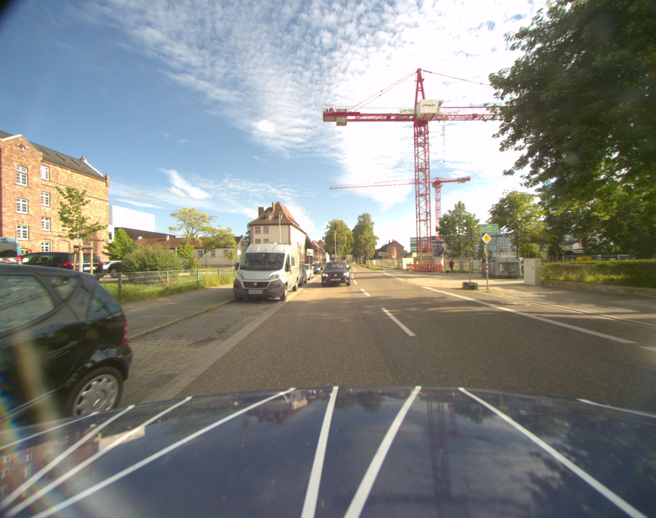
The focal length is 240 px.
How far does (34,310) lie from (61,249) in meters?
55.7

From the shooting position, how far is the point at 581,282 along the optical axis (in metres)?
10.7

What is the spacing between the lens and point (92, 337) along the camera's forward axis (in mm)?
2351

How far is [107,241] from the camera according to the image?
1652 inches

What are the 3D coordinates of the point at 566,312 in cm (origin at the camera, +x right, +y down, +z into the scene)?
(715, 159, 704)

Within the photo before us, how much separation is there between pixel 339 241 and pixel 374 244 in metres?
20.6

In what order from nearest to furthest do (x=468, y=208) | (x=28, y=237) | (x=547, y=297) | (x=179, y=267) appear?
(x=547, y=297)
(x=179, y=267)
(x=468, y=208)
(x=28, y=237)

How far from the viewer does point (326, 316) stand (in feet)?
25.0

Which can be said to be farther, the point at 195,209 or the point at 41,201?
the point at 41,201

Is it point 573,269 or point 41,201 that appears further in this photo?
point 41,201

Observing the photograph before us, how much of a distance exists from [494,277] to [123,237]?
54.0 metres

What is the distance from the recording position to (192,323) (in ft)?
22.9

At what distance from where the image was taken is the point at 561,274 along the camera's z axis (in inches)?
460

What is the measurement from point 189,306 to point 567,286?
16622mm

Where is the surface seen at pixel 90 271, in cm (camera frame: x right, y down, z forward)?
(-995, 53, 1060)

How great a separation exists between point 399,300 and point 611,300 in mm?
7486

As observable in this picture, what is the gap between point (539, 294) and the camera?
34.5ft

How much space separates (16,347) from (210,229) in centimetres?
1570

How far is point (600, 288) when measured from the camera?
31.8 ft

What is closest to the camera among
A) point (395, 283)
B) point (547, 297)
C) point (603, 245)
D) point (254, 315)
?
point (254, 315)

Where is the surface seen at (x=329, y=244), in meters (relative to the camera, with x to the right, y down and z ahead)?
(0.59, -4.35, 72.28)

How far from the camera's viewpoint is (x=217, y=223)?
58.6ft

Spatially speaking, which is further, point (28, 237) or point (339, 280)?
point (28, 237)
